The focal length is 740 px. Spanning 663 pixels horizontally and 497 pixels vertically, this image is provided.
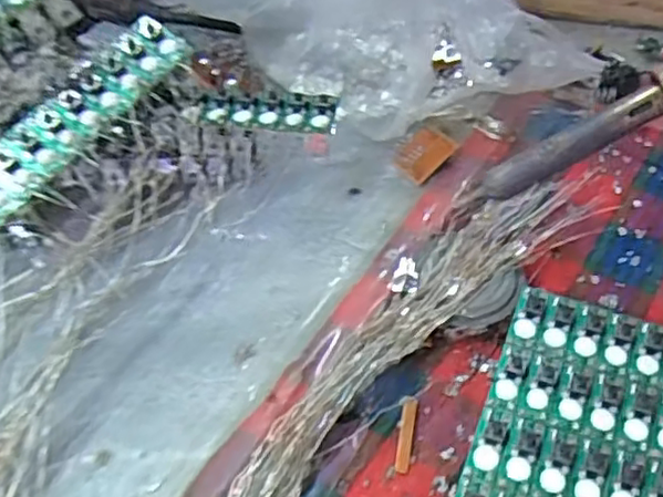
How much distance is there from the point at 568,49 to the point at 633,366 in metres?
0.136

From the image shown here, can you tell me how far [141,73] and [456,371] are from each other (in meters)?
0.149

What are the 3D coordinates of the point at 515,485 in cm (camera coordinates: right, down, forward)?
(5.0, 6.4, 19.4)

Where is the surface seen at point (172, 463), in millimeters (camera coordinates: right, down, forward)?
(-46, 64, 228)

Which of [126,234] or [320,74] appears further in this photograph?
[320,74]

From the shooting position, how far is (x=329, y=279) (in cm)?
26.3

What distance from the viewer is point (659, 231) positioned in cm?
26.0

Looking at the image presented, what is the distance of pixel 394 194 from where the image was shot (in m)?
0.287

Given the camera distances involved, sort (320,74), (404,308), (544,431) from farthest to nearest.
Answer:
(320,74) > (404,308) > (544,431)

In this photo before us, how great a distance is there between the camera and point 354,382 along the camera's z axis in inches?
8.73

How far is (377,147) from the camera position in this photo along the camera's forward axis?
0.991 ft

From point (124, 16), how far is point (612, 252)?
22.8 centimetres

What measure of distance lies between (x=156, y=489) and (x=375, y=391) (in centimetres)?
6.9

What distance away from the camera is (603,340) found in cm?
21.7

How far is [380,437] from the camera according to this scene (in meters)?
0.221

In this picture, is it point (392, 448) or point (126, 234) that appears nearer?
point (392, 448)

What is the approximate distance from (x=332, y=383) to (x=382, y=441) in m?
0.023

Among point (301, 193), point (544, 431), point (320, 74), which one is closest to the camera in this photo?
point (544, 431)

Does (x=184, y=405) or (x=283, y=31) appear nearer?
(x=184, y=405)

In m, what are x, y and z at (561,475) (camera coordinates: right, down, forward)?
(0.063, 0.062, 0.193)

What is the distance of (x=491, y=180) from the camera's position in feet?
0.544

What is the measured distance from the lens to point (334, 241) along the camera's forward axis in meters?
0.275

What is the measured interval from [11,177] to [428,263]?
13.7 cm
